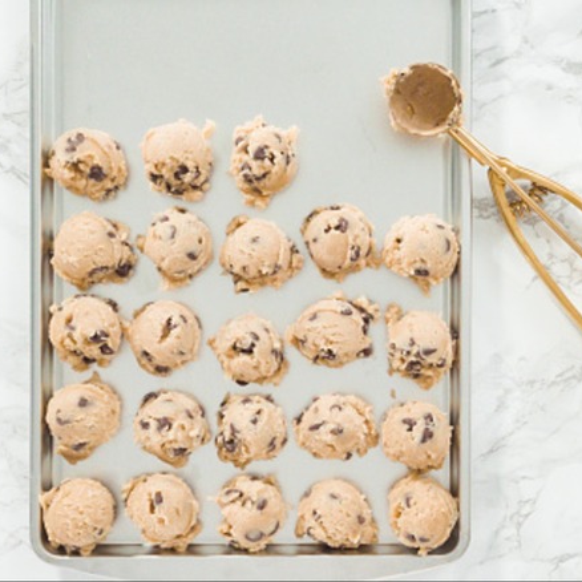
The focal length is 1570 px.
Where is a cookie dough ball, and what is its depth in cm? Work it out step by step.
Position in the image: (334, 331)
Opposite edges: (291, 343), (378, 315)
Apparent span = √((378 - 291)² + (343 - 315)²) = 91 px
True span ≈ 4.8 cm
Depth = focal length × true span / apparent span = 1570 × 4.8 / 91 = 82.8 cm
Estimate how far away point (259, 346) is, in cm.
82.7
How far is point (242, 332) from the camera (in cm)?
82.8
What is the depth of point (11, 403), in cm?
87.5
